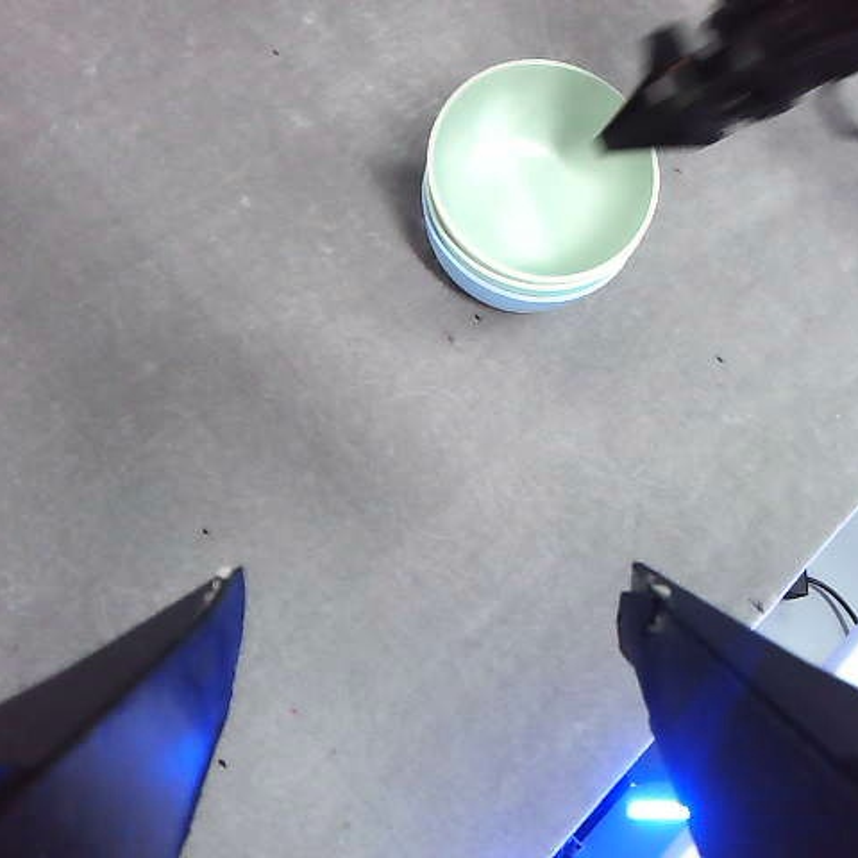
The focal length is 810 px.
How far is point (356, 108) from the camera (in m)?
0.572
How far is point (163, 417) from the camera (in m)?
0.479
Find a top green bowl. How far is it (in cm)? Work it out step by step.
Location: (551, 210)
Edges: (428, 172), (656, 172)
Size in pixels = 656 - 428 = 228 px
Actual size ~ 13.8 cm
Depth = focal length * actual size / size in pixels = 810 * 13.8 / 228 = 49.0 cm
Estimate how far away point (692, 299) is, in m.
0.557
